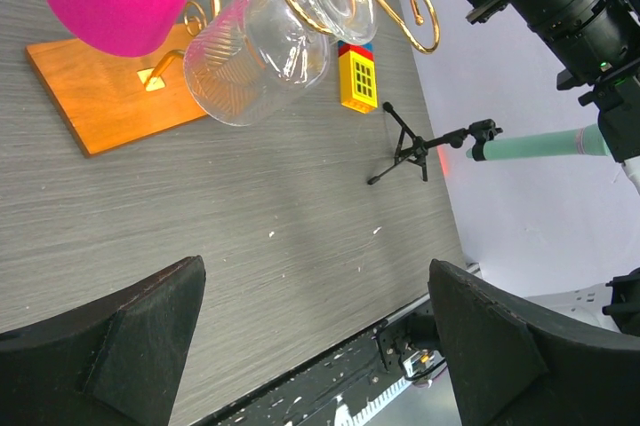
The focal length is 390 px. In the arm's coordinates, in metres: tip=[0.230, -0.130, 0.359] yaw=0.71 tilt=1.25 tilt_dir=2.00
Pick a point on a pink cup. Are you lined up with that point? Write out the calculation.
Pink cup: pixel (124, 27)
Where the gripper would land if lowered vertically: (107, 300)
Error right in the image: about -0.060 m (as if seen from straight overhead; perspective puts the point's pixel right of the landing spot)
Error up in the image: about 0.160 m
Image right, in the arm's axes = (cos(yaw), sin(yaw)) = (cos(0.71), sin(0.71)) = (0.758, 0.652)
Image up, in the arm's axes = (-sin(yaw), cos(yaw)) = (-0.652, 0.758)
Move = error right * image right + error up * image up = -0.060 * (0.758, 0.652) + 0.160 * (-0.652, 0.758) = (-0.150, 0.082) m
New position = tip + move = (0.230, -0.130) + (-0.150, 0.082) = (0.080, -0.048) m
Distance to move = sqrt((-0.150)^2 + 0.082^2) = 0.171 m
Lined up (within 0.02 m)? 0.171 >= 0.02, so no
